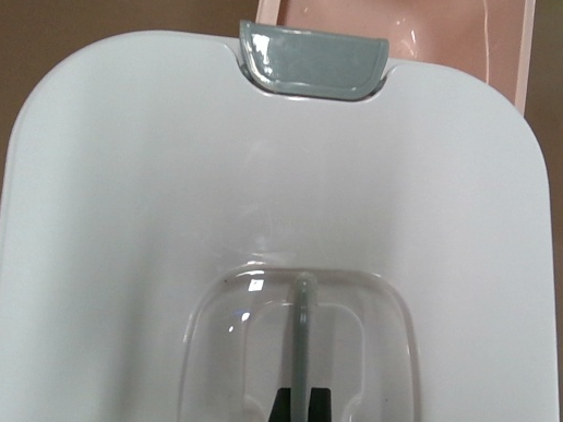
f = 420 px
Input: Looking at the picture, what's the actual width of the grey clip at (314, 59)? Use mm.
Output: 27mm
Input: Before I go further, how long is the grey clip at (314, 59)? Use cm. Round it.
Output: 6cm
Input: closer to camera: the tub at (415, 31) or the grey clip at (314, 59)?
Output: The grey clip
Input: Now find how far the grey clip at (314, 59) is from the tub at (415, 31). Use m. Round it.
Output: 0.33m
